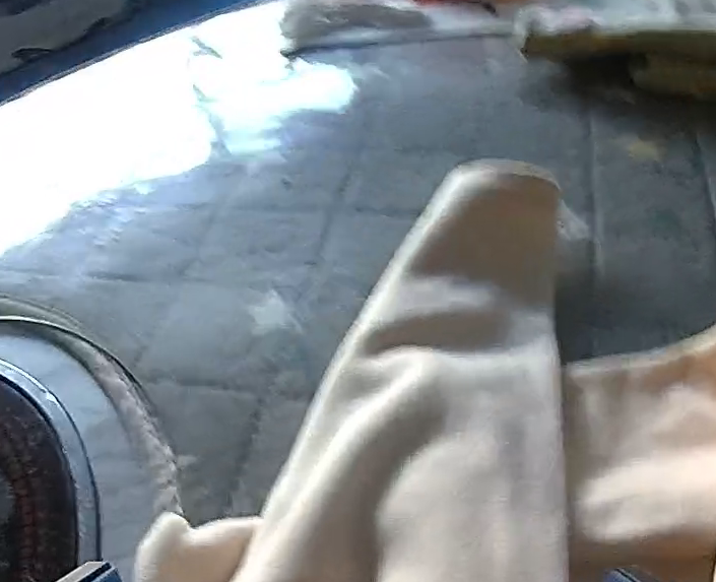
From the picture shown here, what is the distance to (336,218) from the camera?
32.1 cm

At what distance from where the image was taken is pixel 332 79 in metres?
0.424

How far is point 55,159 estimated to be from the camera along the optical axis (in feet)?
1.321

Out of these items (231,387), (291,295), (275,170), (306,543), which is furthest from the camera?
(275,170)

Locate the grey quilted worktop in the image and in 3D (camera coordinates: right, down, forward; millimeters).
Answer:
(259, 241), at (-41, -21, 316)

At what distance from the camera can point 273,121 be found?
1.297 feet

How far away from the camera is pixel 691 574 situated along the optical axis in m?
0.161

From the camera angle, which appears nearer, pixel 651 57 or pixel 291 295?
pixel 291 295

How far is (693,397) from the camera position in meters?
0.187

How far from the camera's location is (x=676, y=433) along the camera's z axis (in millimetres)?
182

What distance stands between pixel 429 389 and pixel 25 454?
0.503 ft

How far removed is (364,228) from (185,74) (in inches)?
8.43

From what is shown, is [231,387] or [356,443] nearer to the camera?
[356,443]

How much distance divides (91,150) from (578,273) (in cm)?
27.3

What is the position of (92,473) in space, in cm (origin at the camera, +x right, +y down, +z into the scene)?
(-9.0, 6.0, 23.9)

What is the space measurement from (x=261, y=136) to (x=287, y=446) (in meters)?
0.200

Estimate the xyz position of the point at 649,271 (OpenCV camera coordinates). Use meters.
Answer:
(0.111, -0.009, 0.274)

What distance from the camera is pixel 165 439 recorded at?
0.242 metres
